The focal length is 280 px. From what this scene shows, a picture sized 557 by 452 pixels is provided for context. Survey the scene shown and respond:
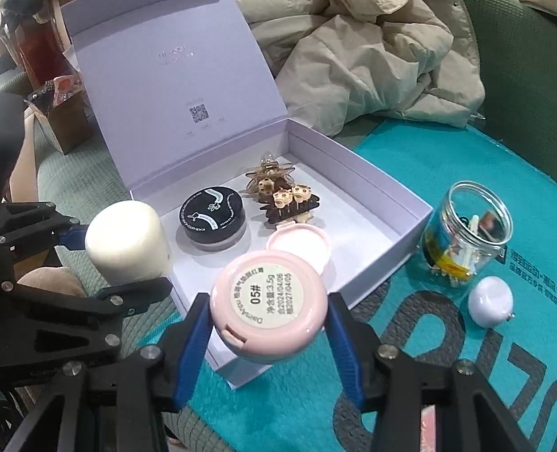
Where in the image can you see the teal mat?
(516, 365)

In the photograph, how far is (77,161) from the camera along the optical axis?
0.410 meters

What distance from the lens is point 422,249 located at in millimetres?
252

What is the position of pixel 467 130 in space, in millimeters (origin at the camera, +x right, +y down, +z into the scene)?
(375, -188, 425)

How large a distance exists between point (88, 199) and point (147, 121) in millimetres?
180

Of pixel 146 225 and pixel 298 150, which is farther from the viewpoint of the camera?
pixel 298 150

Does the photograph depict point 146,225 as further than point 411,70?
No

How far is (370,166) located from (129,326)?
285 millimetres

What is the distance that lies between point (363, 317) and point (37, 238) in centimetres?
25.3

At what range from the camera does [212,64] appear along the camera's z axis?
280 mm

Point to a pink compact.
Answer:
[268, 309]

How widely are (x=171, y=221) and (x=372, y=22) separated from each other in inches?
17.23

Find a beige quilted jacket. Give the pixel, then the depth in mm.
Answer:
(359, 30), 323 mm

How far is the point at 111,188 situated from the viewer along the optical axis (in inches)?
13.79

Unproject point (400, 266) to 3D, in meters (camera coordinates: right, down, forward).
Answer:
(0.121, 0.040, 0.251)

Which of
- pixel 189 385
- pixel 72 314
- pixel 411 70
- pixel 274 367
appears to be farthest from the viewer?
pixel 411 70

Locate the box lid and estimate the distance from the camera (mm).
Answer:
(172, 66), 260 mm

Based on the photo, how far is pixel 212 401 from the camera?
178 mm

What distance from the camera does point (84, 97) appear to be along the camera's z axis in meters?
0.404

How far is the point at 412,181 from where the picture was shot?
332mm

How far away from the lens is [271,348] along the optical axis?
0.092 m
